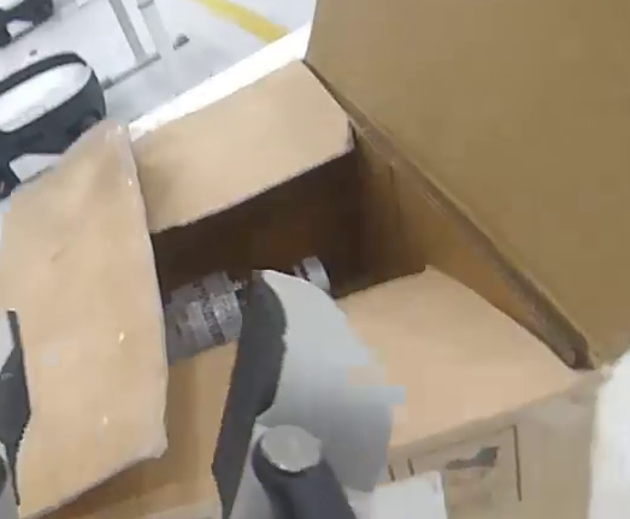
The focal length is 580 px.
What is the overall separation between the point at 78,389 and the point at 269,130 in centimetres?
20.4

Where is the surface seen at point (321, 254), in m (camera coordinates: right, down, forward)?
(0.001, -0.002, 0.449)

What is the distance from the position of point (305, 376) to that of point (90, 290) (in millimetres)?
214

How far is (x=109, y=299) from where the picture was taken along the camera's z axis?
0.864ft

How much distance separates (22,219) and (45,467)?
0.226 metres

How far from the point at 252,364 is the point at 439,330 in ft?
0.471

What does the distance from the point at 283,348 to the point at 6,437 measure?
4.8 centimetres

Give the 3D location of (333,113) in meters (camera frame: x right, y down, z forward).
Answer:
(0.007, -0.083, 0.361)

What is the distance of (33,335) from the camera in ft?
0.874

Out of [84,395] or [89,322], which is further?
[89,322]

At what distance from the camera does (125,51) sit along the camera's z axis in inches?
124.19

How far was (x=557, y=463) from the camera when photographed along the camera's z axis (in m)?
0.220

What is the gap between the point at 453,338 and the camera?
0.745 feet

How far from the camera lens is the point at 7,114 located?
2.186 m

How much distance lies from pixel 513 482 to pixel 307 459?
16.2cm

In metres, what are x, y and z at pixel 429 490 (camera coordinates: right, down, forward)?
(0.038, 0.080, 0.208)

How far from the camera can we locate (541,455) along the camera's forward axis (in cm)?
21.4

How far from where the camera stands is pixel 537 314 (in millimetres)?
217

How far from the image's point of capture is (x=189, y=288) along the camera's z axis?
42.1 centimetres
